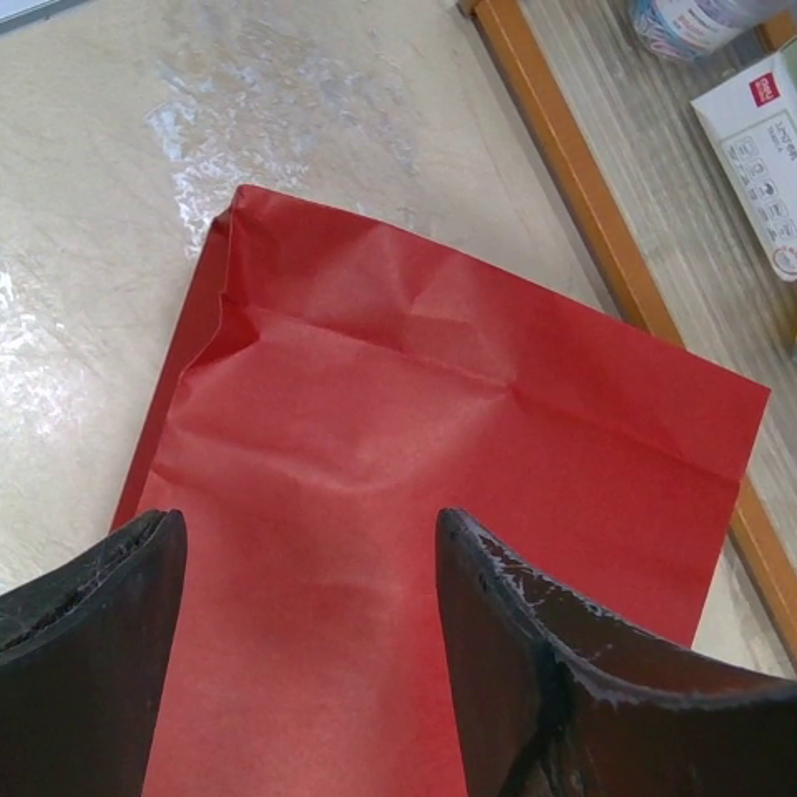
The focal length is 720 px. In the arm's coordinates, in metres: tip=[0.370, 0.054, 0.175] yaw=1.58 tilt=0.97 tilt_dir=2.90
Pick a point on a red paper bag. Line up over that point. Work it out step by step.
Red paper bag: pixel (394, 386)
Spot straight below the gripper: (223, 501)
Offset right in the image ≈ 0.056 m
Offset up in the image ≈ 0.039 m
Image right, in the arm's axes = (cos(yaw), sin(yaw)) = (cos(1.58), sin(1.58)) = (-0.009, 1.000)
Image up, in the arm's axes = (-sin(yaw), cos(yaw)) = (-1.000, -0.009)
Move = offset right * image right + offset up * image up = 0.056 * (-0.009, 1.000) + 0.039 * (-1.000, -0.009) = (-0.040, 0.056) m
Target = tip + move = (0.370, 0.054) + (-0.040, 0.056) = (0.330, 0.110) m
Length of the move = sqrt((-0.040)^2 + 0.056^2) = 0.069 m
Lined up before moving (within 0.02 m)? 0.069 >= 0.02, so no
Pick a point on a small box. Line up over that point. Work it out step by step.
Small box: pixel (781, 117)
Spot straight below the gripper: (223, 501)
Offset right in the image ≈ 0.263 m
Offset up in the image ≈ 0.179 m
Image right, in the arm's axes = (cos(yaw), sin(yaw)) = (cos(1.58), sin(1.58)) = (-0.009, 1.000)
Image up, in the arm's axes = (-sin(yaw), cos(yaw)) = (-1.000, -0.009)
Move = offset right * image right + offset up * image up = 0.263 * (-0.009, 1.000) + 0.179 * (-1.000, -0.009) = (-0.181, 0.261) m
Target = tip + move = (0.370, 0.054) + (-0.181, 0.261) = (0.189, 0.315) m
Length of the move = sqrt((-0.181)^2 + 0.261^2) = 0.318 m
Lined up before moving (within 0.02 m)? 0.318 >= 0.02, so no
